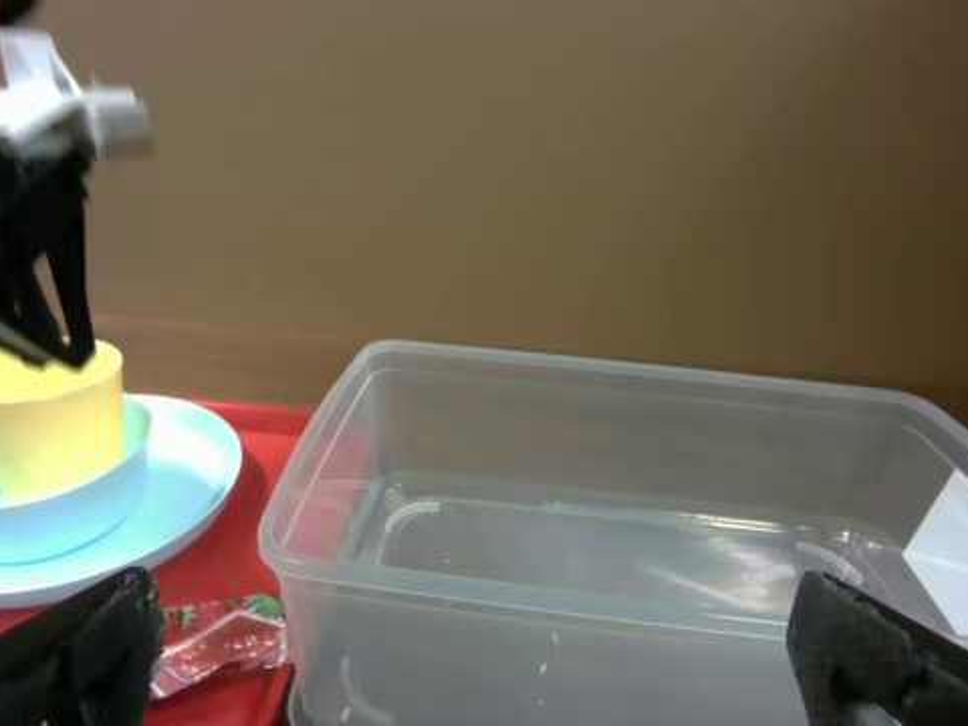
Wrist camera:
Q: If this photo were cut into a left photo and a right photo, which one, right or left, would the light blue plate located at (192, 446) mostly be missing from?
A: right
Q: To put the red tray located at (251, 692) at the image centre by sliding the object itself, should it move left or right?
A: right
